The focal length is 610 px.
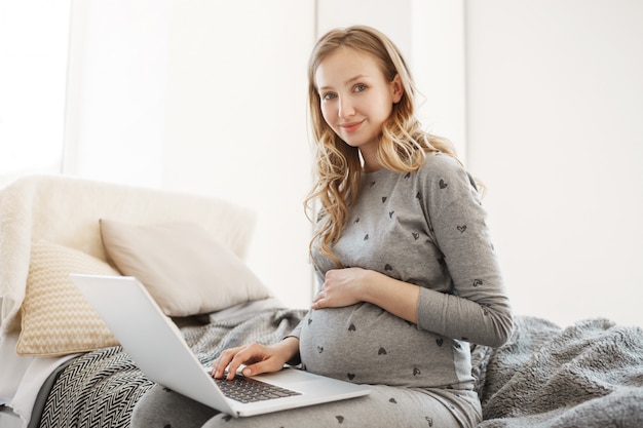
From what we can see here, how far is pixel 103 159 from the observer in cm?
273

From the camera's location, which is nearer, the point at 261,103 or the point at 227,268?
the point at 227,268

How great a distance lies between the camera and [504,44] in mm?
3047

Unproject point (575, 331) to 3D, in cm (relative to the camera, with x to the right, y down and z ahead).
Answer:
(52, 24, 125)

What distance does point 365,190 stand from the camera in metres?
1.14

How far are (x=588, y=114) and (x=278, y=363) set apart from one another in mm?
2255

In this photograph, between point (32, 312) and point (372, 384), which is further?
point (32, 312)

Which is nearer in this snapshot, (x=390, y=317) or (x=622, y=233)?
(x=390, y=317)

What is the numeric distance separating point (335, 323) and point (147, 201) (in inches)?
46.8

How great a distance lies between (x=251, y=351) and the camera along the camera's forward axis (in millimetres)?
1035

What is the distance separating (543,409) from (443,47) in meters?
2.31

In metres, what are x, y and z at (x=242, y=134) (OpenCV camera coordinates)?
(-0.38, -0.38, 2.95)

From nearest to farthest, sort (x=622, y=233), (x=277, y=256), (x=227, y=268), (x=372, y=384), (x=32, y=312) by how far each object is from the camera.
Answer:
1. (x=372, y=384)
2. (x=32, y=312)
3. (x=227, y=268)
4. (x=622, y=233)
5. (x=277, y=256)

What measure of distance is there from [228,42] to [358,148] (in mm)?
1883

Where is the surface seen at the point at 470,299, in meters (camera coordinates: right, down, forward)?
(0.23, 0.13, 0.94)

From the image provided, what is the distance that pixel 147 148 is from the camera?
2619mm

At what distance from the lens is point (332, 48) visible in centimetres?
112

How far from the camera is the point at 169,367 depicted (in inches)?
32.2

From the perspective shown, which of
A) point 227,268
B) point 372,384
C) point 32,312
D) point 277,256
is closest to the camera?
point 372,384

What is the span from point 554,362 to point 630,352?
133 mm

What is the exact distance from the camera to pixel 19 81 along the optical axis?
2625 millimetres

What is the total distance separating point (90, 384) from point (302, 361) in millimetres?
493

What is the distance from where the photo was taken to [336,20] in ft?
10.6
